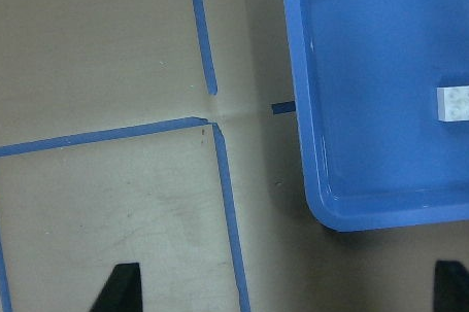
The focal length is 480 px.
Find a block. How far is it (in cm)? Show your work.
Pixel: (458, 101)
Opposite edges: (457, 87), (459, 121)
Size in the image = sqrt((459 - 457)^2 + (121 - 87)^2) = 34 px
True size ≈ 3.2 cm
Depth = focal length * true size / size in the image = 480 * 3.2 / 34 = 45.2 cm
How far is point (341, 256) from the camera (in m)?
0.472
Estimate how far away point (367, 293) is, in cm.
47.2
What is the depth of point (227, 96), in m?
0.470
